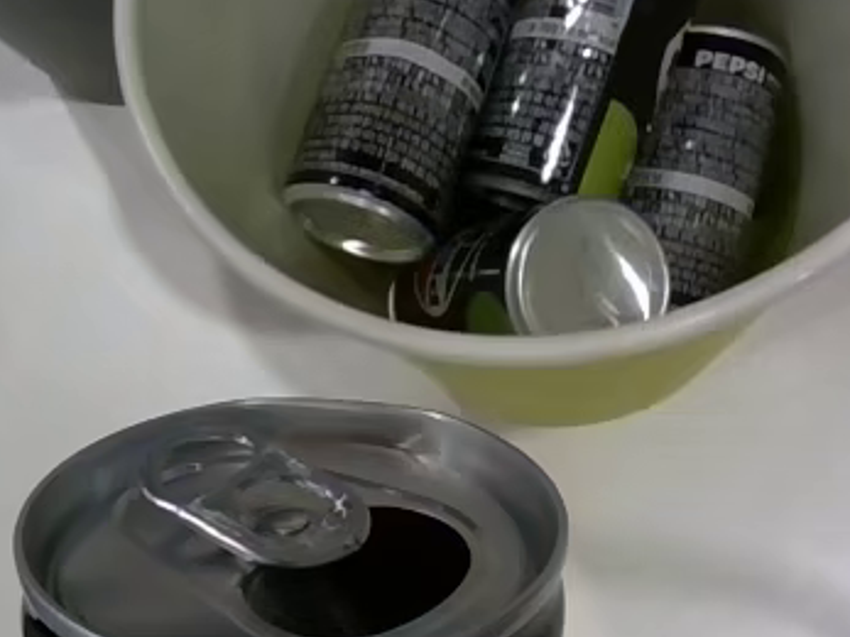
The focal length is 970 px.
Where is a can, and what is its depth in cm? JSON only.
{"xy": [390, 128], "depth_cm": 28.6}
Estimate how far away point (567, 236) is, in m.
0.264
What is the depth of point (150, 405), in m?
0.469
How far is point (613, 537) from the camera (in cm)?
39.5
